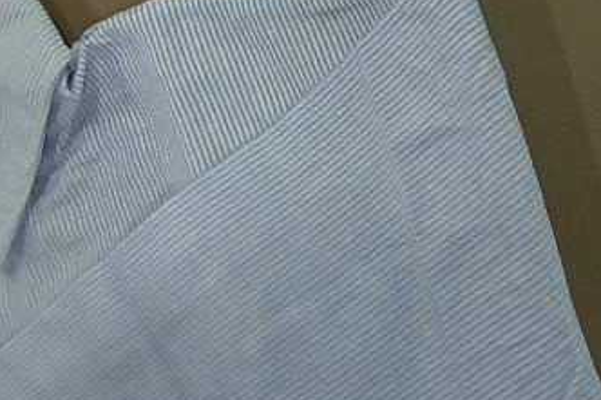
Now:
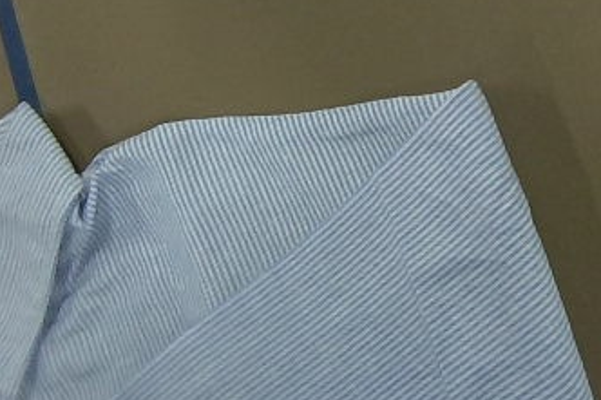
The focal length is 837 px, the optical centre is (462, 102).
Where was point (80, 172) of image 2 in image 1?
[70, 44]
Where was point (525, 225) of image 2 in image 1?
[500, 92]
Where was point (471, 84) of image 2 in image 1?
out of view
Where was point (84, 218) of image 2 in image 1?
[72, 87]
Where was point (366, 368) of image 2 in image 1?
[342, 236]
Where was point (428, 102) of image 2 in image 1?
out of view
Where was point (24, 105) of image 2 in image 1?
out of view
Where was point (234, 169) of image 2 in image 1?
[219, 42]
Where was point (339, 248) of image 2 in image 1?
[319, 119]
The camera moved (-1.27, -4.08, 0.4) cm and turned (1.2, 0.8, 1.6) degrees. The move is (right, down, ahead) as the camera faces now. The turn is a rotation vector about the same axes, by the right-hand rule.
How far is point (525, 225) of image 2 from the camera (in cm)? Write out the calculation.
Match in image 1: (500, 92)
Lens distortion: small
Without the rotation = (500, 92) rotated by (-1.2, -0.8, -1.6) degrees = (488, 109)
Shift in y = 109 - 225 = -116 px
Pixels from centre = 109 - 102 = 7 px
Depth = (focal length · move down - pixels from centre · move ahead) / shift = (837 · (-4.08) - 7 · 0.4) / (-116) = (-3414.96 - 2.8) / (-116) = -3417.76 / (-116) = 29.5 cm
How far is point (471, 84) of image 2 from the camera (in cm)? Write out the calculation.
Match in image 1: out of view, so can't triangulate
Estimated depth ≈ 30.3 cm
